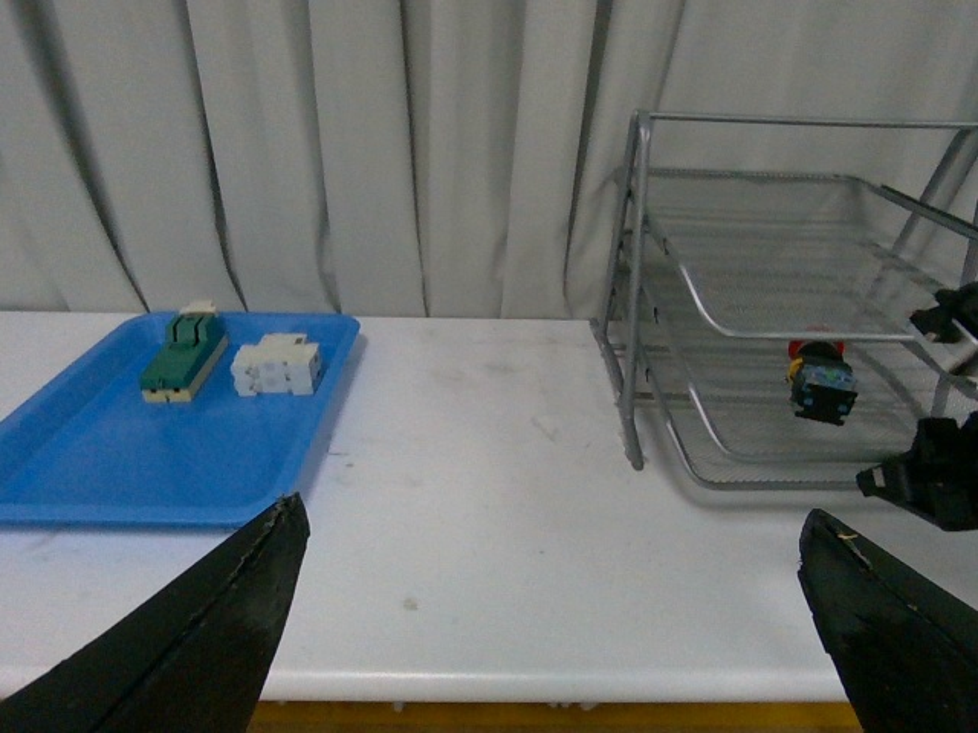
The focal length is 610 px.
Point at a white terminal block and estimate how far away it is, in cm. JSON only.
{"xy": [277, 368], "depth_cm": 60.2}
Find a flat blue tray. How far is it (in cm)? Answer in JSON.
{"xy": [77, 460], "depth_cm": 52.3}
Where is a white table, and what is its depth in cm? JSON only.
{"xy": [460, 460], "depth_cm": 53.5}
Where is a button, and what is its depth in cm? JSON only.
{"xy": [821, 384], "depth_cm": 43.8}
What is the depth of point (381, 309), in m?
0.756
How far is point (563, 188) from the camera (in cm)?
65.8
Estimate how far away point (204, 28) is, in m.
0.579
